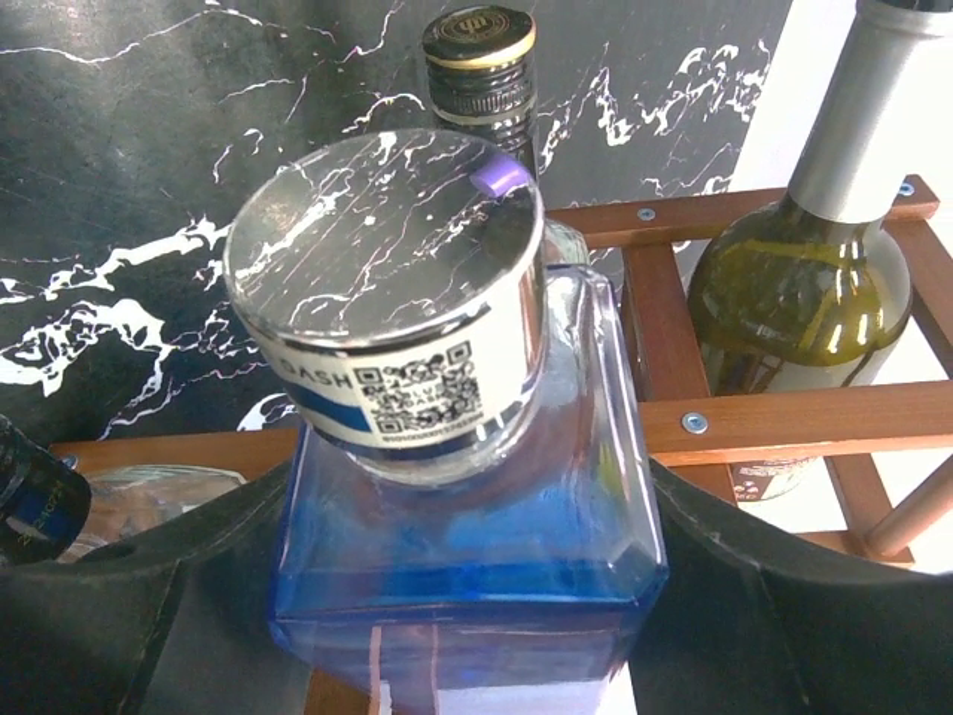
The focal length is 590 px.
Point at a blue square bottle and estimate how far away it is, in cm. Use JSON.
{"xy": [471, 539], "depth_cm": 8.0}
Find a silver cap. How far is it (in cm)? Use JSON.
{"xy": [384, 279], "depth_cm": 6.1}
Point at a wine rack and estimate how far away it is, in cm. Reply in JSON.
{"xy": [839, 425], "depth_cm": 17.5}
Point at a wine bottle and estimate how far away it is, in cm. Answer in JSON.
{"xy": [798, 294], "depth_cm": 19.4}
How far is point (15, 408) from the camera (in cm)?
18.9
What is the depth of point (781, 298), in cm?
19.7
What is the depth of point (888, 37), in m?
0.136
